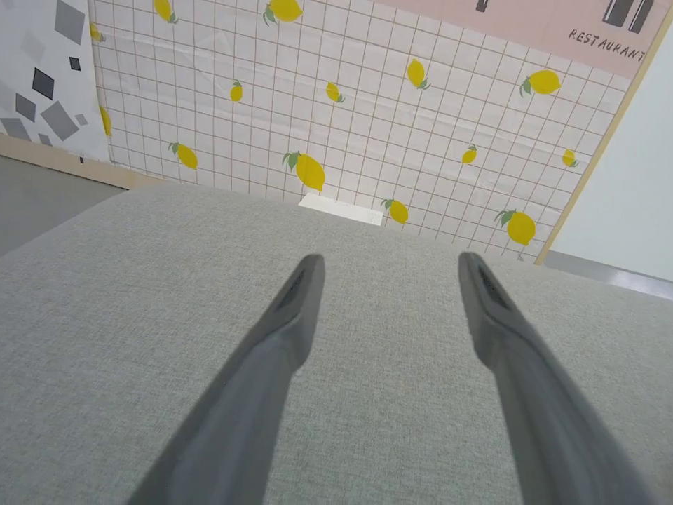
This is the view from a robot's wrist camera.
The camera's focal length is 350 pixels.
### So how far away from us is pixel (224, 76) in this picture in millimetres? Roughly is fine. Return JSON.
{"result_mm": 814}

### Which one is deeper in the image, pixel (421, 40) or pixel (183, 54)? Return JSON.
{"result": "pixel (183, 54)"}

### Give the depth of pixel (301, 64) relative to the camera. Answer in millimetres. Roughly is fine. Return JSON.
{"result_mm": 765}

